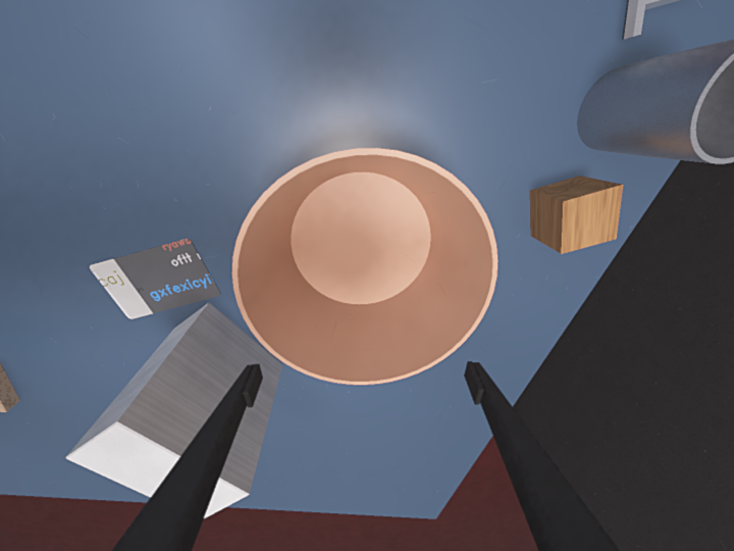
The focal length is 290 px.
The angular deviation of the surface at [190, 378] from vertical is 0°.
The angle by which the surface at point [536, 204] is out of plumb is 0°.
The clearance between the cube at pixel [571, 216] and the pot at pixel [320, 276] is 2.8 inches.
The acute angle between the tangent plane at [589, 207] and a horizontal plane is 0°.
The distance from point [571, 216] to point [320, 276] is 7.4 inches.
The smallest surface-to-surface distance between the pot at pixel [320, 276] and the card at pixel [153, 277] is 2.8 inches.
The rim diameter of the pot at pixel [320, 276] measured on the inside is 5.7 inches.
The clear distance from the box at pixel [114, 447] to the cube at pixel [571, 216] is 10.1 inches.
